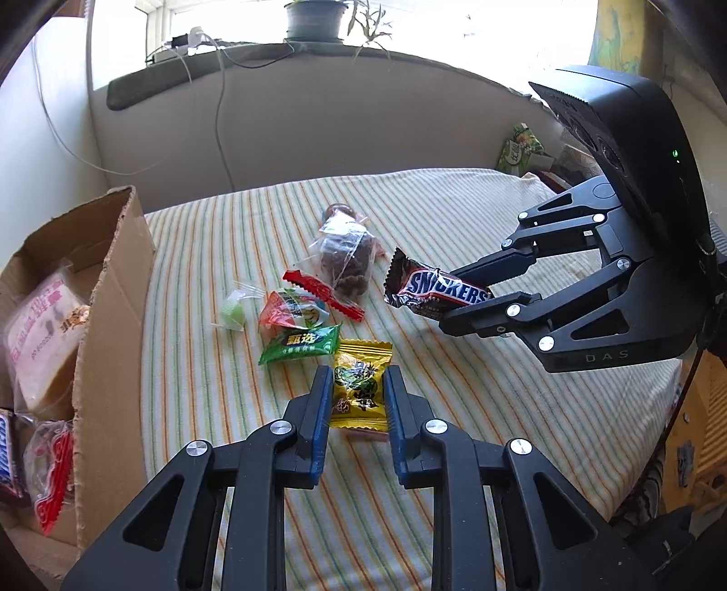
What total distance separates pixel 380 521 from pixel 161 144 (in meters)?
0.679

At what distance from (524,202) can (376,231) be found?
26.4 cm

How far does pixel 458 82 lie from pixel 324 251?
0.743m

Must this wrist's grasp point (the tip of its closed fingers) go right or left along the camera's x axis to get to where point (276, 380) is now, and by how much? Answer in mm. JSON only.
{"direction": "left", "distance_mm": 44}

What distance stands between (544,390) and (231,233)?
0.274 metres

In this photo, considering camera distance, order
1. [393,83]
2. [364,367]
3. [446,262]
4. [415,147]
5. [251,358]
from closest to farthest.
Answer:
[364,367], [251,358], [446,262], [393,83], [415,147]

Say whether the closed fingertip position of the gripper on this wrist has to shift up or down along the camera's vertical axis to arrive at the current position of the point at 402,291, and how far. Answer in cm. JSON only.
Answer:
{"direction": "up", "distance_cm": 4.1}

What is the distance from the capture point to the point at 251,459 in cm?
6.1

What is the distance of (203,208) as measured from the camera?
245mm

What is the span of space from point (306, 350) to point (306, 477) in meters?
0.078

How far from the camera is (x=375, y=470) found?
0.383 feet

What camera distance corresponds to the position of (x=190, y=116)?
0.400 meters

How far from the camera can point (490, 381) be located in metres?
0.156

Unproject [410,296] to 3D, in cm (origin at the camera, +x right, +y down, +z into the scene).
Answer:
(3.0, -0.3, 15.7)

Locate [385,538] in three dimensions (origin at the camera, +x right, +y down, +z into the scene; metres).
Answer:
(0.012, 0.108, 0.093)

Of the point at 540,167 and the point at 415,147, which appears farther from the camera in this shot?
the point at 540,167

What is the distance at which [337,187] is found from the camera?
29.2 cm

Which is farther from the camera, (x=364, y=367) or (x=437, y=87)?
(x=437, y=87)

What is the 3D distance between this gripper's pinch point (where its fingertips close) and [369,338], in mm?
42

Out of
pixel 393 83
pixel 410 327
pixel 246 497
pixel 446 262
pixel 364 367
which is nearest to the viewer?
pixel 246 497

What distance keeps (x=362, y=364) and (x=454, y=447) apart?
0.221 ft

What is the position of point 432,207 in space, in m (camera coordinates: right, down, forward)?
(0.082, -0.103, 0.288)

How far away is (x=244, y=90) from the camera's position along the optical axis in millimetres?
412

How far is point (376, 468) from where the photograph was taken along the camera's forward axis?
117 millimetres

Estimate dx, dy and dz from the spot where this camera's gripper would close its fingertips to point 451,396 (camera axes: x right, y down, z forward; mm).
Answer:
(54, 20, 17)

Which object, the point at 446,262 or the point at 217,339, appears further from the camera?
the point at 446,262

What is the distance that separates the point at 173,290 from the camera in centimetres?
17.5
